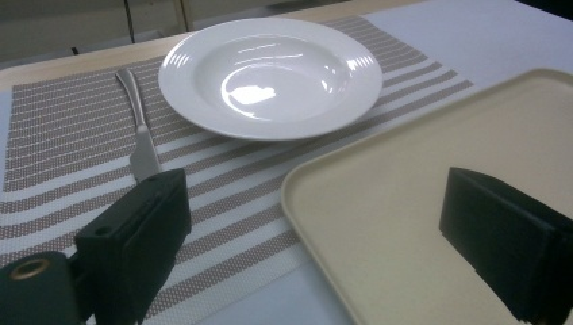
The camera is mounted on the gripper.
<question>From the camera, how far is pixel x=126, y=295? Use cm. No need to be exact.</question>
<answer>It's about 6 centimetres away.</answer>
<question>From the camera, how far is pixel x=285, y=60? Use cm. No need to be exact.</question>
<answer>It's about 34 centimetres away.</answer>
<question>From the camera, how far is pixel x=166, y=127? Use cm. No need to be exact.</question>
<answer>It's about 27 centimetres away.</answer>
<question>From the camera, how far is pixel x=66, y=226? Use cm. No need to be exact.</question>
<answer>It's about 20 centimetres away.</answer>
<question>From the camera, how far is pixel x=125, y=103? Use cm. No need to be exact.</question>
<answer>It's about 29 centimetres away.</answer>
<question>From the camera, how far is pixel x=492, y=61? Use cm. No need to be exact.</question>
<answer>It's about 37 centimetres away.</answer>
